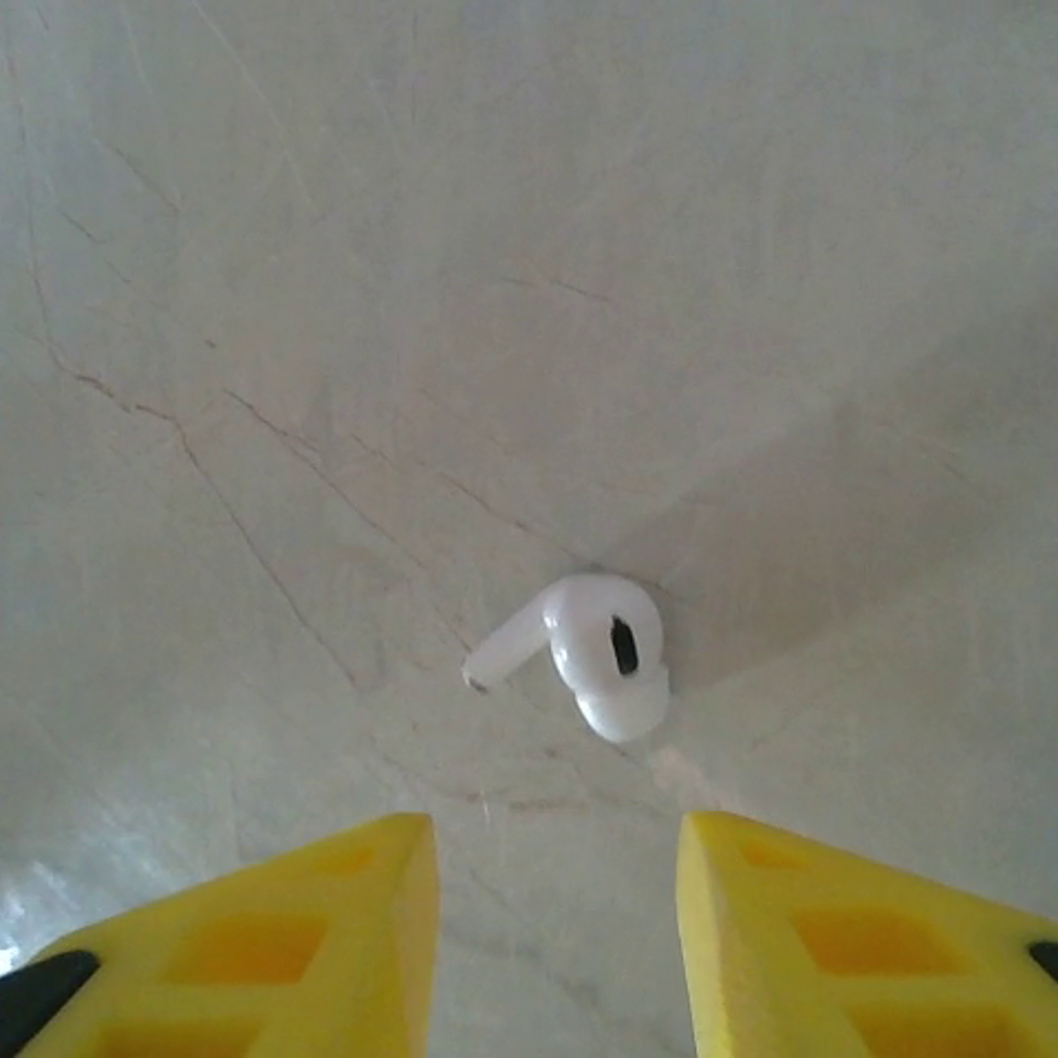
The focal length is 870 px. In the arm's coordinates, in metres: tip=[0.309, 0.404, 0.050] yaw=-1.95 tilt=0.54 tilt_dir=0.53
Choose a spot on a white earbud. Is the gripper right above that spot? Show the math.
White earbud: pixel (598, 618)
Going straight down, the gripper lands at: (660, 742)
Offset right in the picture ≈ -0.005 m
Offset up in the picture ≈ 0.021 m
Picture right, in the arm's axes = (cos(yaw), sin(yaw)) = (cos(-1.95), sin(-1.95)) = (-0.370, -0.929)
Picture up, in the arm's axes = (-sin(yaw), cos(yaw)) = (0.929, -0.370)
Move = offset right × picture right + offset up × picture up = -0.005 × (-0.370, -0.929) + 0.021 × (0.929, -0.370) = (0.021, -0.003) m
Target = tip + move = (0.309, 0.404) + (0.021, -0.003) = (0.330, 0.401) m
Length of the move = √(0.021² + (-0.003)²) = 0.021 m
Lined up (within 0.02 m)? 0.021 ≥ 0.02, so no
